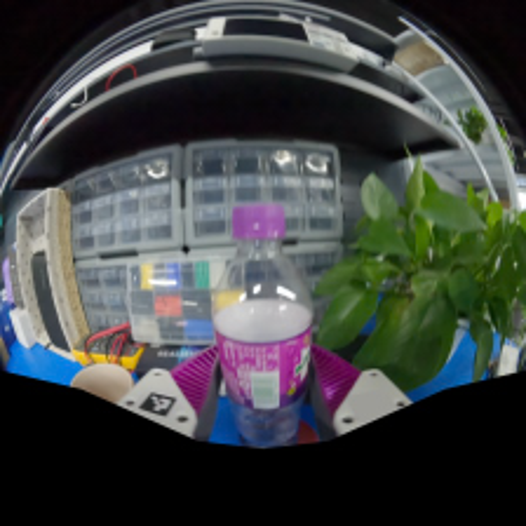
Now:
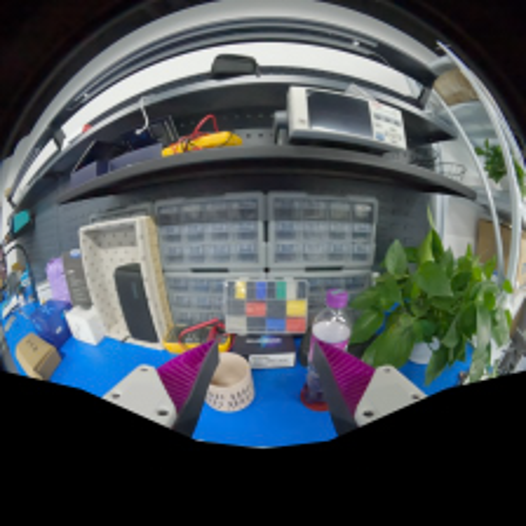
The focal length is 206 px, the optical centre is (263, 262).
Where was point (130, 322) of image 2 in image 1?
[46, 323]
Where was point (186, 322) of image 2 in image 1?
[100, 329]
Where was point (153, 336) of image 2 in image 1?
[63, 342]
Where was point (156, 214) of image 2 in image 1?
[72, 190]
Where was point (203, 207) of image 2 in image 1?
[114, 173]
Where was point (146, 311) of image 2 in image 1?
[53, 306]
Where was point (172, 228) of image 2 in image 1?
[84, 205]
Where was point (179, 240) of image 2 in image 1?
[90, 219]
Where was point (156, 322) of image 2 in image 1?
[62, 322]
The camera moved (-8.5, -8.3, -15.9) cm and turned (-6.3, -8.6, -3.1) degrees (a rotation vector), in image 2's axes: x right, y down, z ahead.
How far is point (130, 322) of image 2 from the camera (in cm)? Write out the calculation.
Same point in image 1: (46, 323)
Lens distortion: too large to triangulate
Depth ≈ 45.5 cm
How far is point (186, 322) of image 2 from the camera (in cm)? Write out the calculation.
Same point in image 1: (100, 329)
Lens distortion: too large to triangulate
Depth ≈ 55.1 cm
